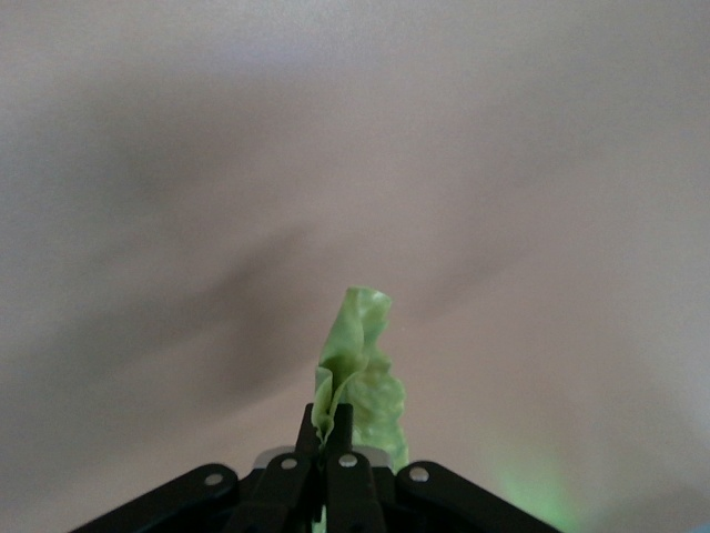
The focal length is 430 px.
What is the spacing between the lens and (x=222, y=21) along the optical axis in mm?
214

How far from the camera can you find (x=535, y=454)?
0.454 meters

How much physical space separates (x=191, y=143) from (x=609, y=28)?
256 millimetres

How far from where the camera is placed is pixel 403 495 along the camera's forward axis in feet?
0.348

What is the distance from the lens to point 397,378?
0.356m

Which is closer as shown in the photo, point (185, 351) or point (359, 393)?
point (359, 393)

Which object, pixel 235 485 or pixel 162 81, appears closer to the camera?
pixel 235 485

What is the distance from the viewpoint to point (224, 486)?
0.349 feet

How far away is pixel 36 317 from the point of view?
10.47 inches

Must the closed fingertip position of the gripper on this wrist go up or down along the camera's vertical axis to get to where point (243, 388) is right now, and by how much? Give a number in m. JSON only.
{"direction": "down", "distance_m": 0.032}

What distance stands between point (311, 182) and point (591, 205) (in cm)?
20.9

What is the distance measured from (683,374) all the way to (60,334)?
1.846 feet

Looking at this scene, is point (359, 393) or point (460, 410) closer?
point (359, 393)

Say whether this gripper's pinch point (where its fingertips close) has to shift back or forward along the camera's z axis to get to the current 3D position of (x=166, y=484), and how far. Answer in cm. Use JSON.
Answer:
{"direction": "back", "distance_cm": 5.6}

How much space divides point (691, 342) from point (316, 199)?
1.325ft

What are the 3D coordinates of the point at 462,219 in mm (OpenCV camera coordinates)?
(72, -34, 298)

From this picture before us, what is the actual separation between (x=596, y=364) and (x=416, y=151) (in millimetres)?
286

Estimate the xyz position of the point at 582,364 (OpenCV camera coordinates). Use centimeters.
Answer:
(21.2, 9.1, 40.1)

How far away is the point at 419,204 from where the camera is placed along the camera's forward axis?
0.936 feet

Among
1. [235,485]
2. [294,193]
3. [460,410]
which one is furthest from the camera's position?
[460,410]

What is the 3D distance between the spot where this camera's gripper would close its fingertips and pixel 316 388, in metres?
0.021

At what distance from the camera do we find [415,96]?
0.824 feet

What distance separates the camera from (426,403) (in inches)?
14.92

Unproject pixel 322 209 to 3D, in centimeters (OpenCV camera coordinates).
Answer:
(-2.2, -3.7, 27.2)

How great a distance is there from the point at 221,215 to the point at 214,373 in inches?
4.86

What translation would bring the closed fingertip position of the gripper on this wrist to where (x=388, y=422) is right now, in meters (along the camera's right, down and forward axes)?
(0.023, 0.000, 0.003)

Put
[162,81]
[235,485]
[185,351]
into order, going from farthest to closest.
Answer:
[185,351] > [162,81] > [235,485]
